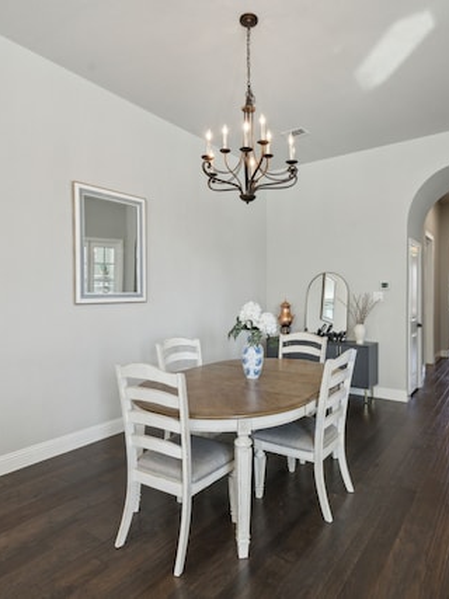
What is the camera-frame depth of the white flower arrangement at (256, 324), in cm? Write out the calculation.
Edges: (228, 332), (279, 332)
Real size parallel to the image plane: about 31.9 cm
Apparent size = 279 - 228 = 51 px
Focal length: about 390 px
Depth = focal length * real size / apparent size = 390 * 31.9 / 51 = 243.9 cm
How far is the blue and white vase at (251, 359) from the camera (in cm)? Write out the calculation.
Edges: (253, 344), (253, 380)
Real size parallel to the image plane: about 22.6 cm
Apparent size = 380 - 344 = 36 px
Depth = focal length * real size / apparent size = 390 * 22.6 / 36 = 244.8 cm
